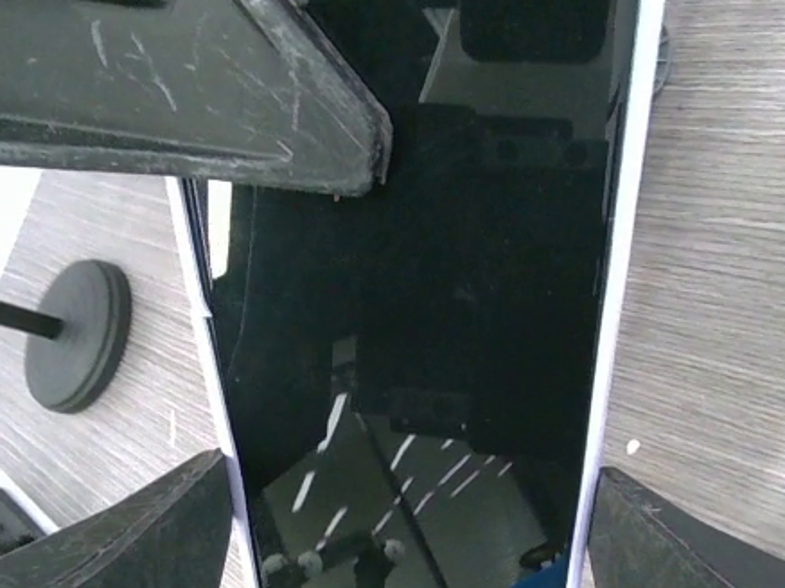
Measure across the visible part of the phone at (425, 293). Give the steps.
Actual size ≈ 7.5 cm
Edge pixels: (184, 265), (618, 317)
Size in the image = √((618 - 184)² + (317 - 265)²) = 437 px
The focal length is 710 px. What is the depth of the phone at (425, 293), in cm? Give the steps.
Depth = focal length × actual size / size in the image = 710 × 7.5 / 437 = 12.2 cm
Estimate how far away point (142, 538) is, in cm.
10.1
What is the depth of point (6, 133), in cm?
9.6
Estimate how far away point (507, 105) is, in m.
0.106
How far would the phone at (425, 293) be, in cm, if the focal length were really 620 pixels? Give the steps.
Depth = focal length × actual size / size in the image = 620 × 7.5 / 437 = 10.6 cm
